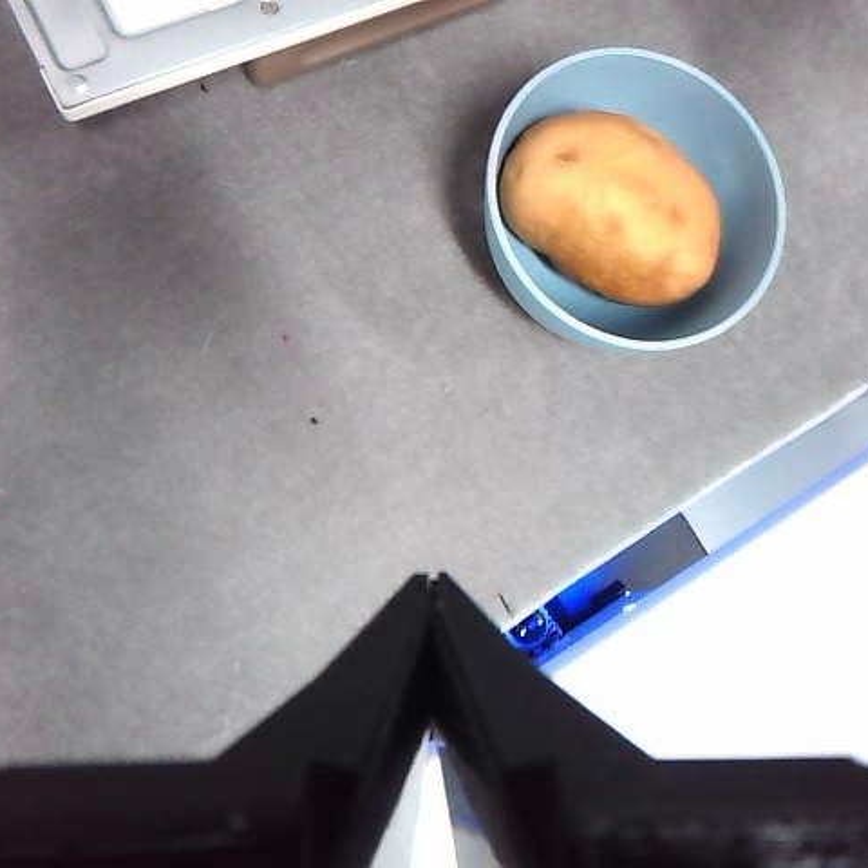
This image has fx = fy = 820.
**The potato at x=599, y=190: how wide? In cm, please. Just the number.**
8.9

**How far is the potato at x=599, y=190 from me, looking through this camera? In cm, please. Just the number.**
30.6

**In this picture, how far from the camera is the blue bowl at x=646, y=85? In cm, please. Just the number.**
33.4

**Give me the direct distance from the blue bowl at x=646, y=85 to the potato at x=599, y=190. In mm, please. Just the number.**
63

